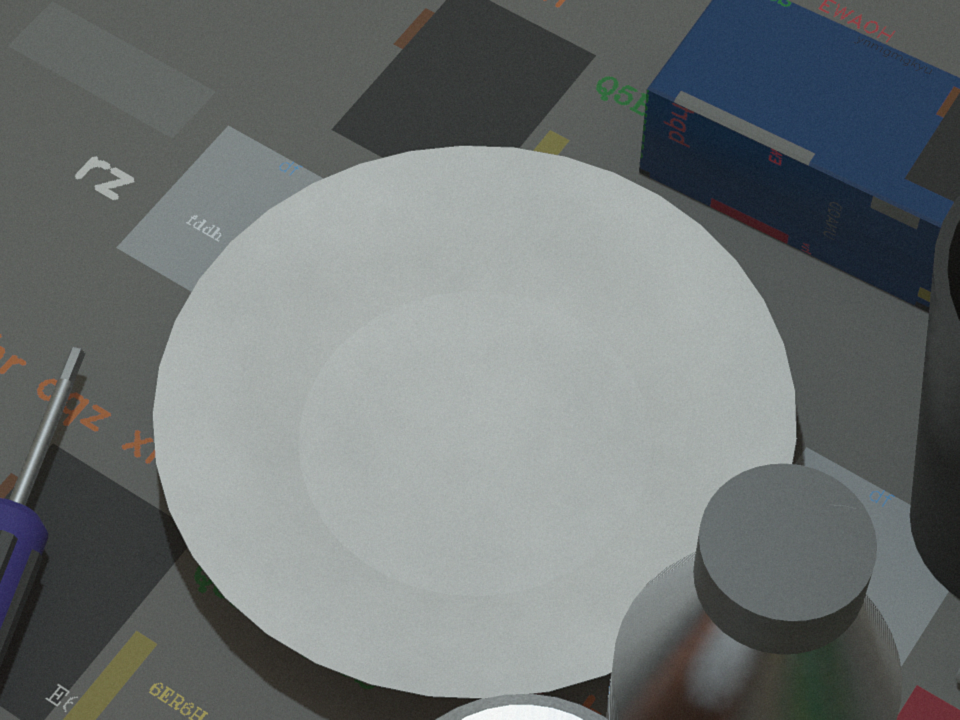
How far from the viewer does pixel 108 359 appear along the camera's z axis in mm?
626

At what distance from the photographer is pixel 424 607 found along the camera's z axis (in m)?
0.579

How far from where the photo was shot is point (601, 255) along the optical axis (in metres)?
0.628

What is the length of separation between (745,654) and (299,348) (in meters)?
0.232

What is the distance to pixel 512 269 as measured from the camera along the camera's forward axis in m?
0.632

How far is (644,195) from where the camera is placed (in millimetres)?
627

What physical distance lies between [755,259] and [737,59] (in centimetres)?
5.4

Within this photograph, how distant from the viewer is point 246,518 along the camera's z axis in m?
0.585

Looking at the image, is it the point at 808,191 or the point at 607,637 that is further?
the point at 808,191

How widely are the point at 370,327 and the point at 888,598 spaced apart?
151mm

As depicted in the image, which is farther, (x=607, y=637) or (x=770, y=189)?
(x=770, y=189)

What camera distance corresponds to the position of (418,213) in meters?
0.633

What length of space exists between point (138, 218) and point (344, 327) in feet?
0.228

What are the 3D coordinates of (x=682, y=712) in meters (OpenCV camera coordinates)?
(0.036, 0.063, 0.428)

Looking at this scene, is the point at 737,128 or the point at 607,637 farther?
the point at 737,128

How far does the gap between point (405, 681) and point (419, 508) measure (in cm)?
5.8

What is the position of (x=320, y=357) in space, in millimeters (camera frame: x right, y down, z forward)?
(-41, -1, 620)

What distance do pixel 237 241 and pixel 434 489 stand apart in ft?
0.275

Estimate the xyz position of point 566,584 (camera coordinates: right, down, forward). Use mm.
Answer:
(21, 55, 584)

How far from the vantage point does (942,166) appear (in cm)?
61.2

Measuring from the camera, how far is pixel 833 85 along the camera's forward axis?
62.6cm
